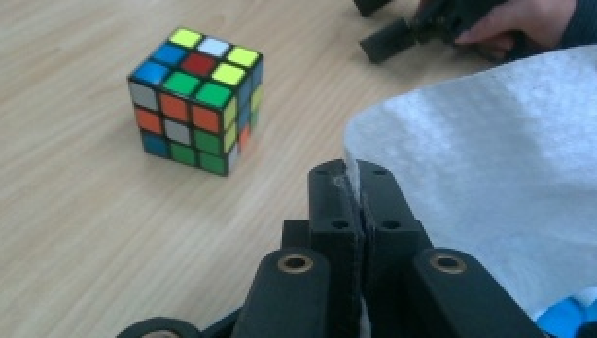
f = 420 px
<question>how far is it pixel (479, 35) to pixel (207, 55)
Measure in inches.</question>
<answer>8.9</answer>
<question>Camera distance of pixel (479, 35)? Measure in inches.</question>
<answer>13.5</answer>
<question>is the camera less than 8 in away from pixel (391, 319)</question>
<answer>Yes.</answer>
<question>Which of pixel (207, 55) and pixel (4, 307) is the camera farther from?</question>
<answer>pixel (207, 55)</answer>
<question>How far from the camera would you say pixel (380, 136) is? Measure in inches.</question>
<answer>5.2</answer>
<question>Estimate the distance from the camera to pixel (584, 37). Measure in inches.</question>
<answer>12.9</answer>
<question>What's the camera's distance to pixel (41, 160)? Measure in inches.</question>
<answer>10.0</answer>
